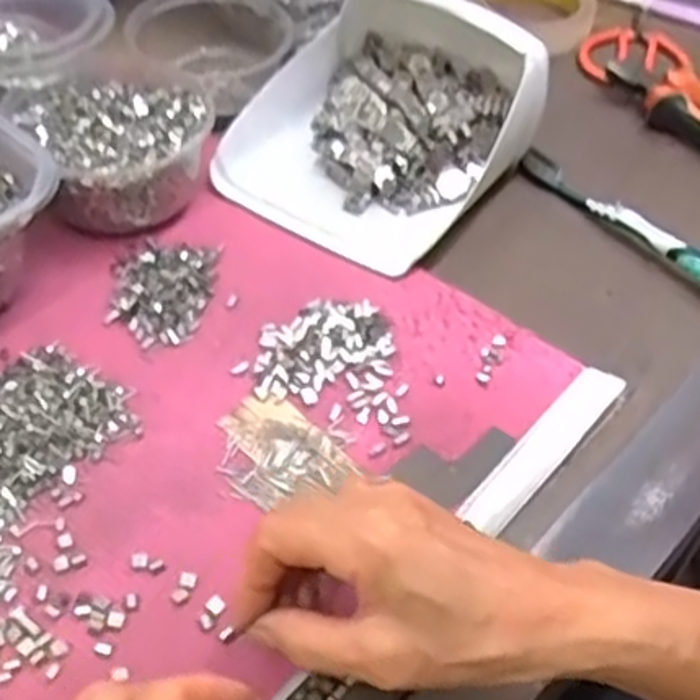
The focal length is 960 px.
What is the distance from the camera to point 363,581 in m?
0.33

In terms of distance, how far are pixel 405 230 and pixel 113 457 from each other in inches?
8.72

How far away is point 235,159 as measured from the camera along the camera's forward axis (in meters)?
0.59

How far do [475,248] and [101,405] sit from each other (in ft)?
0.78

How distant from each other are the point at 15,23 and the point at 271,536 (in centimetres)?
44.5

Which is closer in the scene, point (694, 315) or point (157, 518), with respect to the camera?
point (157, 518)

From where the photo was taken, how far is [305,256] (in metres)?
0.55

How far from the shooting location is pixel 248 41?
71.5 centimetres

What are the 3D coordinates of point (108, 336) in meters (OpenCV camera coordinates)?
(-0.126, -0.007, 0.505)

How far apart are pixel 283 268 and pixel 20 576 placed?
0.730 ft

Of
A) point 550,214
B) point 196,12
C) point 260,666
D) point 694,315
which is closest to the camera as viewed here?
point 260,666

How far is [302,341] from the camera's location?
50.4 centimetres

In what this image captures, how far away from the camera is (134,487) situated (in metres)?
0.45

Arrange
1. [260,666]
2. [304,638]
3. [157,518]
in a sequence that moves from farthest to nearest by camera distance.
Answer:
[157,518]
[260,666]
[304,638]

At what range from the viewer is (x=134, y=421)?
18.47 inches

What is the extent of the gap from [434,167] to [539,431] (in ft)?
0.64

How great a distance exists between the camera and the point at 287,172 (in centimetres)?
60.4

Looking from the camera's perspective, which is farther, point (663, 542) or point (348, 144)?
point (348, 144)

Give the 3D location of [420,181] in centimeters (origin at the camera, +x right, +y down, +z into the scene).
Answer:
(4.3, -10.2, 58.9)

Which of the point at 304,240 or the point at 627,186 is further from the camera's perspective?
the point at 627,186

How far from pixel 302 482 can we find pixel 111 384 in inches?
4.38

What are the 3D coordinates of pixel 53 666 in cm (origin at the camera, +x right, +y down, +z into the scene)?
(-12.0, 12.8, 38.6)

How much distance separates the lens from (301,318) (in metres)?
0.52
